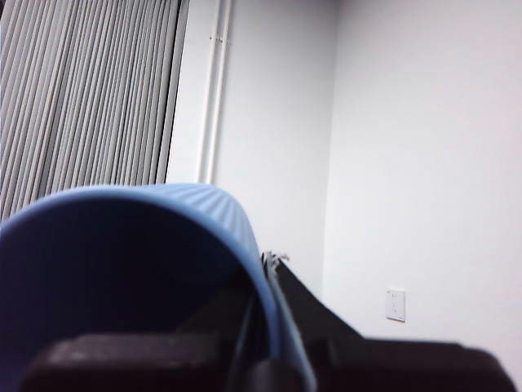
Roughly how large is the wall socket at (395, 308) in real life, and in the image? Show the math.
Actual span ≈ 9.9 cm
Opposite edges: (395, 288), (395, 320)
Apparent span = 320 − 288 = 32 px
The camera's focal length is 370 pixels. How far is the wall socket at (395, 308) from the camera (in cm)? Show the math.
Depth = focal length × actual span / apparent span = 370 × 9.9 / 32 = 114.5 cm
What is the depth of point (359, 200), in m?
1.433
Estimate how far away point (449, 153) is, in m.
1.082
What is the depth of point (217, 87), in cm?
153.4
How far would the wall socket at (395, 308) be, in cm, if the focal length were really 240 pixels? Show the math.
Depth = focal length × actual span / apparent span = 240 × 9.9 / 32 = 74.2 cm
